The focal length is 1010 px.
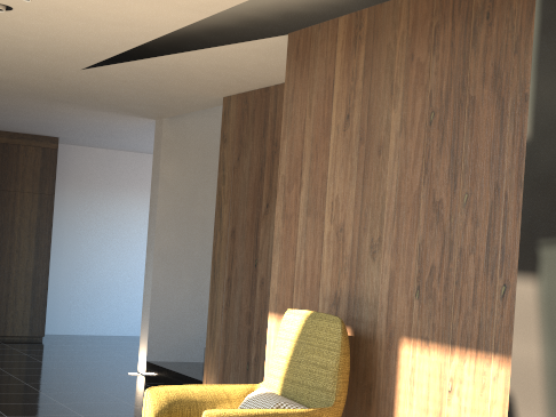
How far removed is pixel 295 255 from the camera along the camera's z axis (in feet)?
19.0

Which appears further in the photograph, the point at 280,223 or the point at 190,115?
the point at 190,115

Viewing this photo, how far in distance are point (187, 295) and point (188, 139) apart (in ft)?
5.38

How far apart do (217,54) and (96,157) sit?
26.7ft

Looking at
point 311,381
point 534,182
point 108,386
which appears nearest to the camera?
point 534,182

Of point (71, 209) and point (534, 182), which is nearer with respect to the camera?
point (534, 182)

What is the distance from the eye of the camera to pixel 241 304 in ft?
27.0

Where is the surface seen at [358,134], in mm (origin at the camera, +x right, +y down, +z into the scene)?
(421, -387, 5289)

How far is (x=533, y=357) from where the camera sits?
32.9 inches

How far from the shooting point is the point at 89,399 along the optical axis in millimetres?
8818

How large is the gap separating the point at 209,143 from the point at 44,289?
13.0ft

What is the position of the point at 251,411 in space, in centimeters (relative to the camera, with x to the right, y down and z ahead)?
(-12, 91, 451)

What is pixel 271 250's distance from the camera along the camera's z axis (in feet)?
25.7

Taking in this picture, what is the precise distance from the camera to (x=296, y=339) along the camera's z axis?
201 inches

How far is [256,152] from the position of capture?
8.21m

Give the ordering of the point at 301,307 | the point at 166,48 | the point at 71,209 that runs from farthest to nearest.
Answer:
the point at 71,209
the point at 166,48
the point at 301,307

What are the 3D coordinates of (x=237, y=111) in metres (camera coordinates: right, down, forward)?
(-0.34, -0.82, 8.60)

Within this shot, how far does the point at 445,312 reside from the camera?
4500mm

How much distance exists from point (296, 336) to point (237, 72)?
301 cm

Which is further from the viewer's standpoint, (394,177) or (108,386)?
(108,386)

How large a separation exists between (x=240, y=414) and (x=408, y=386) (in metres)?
0.81

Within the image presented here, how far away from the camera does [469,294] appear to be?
4.36m

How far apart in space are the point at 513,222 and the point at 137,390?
20.0ft
